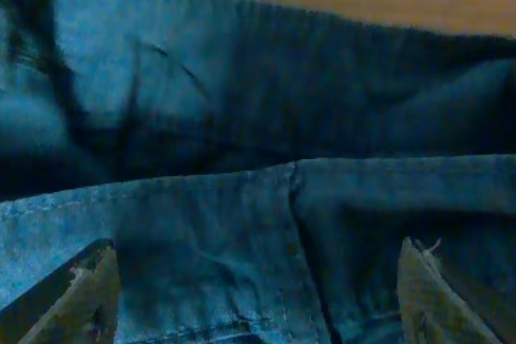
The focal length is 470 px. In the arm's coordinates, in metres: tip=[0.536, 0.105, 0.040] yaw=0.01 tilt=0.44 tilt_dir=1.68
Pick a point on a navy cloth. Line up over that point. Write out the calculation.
Navy cloth: at (251, 136)
Going straight down, the gripper lands at: (260, 235)
Offset right in the image ≈ -0.003 m
Offset up in the image ≈ 0.026 m
Image right, in the arm's axes = (cos(yaw), sin(yaw)) = (cos(0.01), sin(0.01)) = (1.000, 0.010)
Image up, in the arm's axes = (-sin(yaw), cos(yaw)) = (-0.010, 1.000)
Move = offset right × image right + offset up × image up = -0.003 × (1.000, 0.010) + 0.026 × (-0.010, 1.000) = (-0.003, 0.026) m
Target = tip + move = (0.536, 0.105) + (-0.003, 0.026) = (0.533, 0.131) m
Distance to move = √((-0.003)² + 0.026²) = 0.026 m
Lined up already (within 0.02 m)? 0.026 ≥ 0.02, so no
